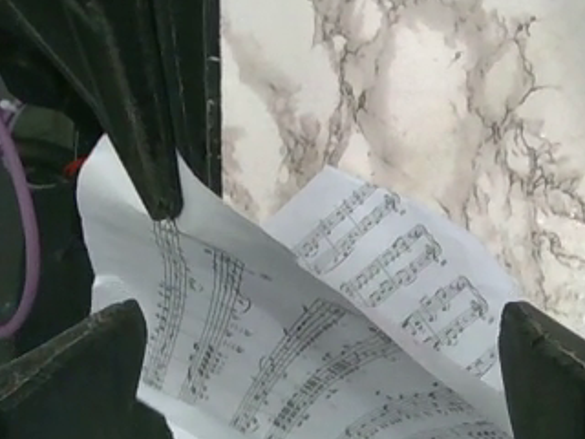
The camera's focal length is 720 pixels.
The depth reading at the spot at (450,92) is 0.456 m.
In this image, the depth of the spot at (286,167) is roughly 0.477 m.
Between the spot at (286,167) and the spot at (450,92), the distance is 0.118 m.
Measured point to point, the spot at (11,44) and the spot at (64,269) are 0.158 m apart.
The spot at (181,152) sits 0.143 m from the camera.
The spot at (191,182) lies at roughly 0.145 m from the camera.
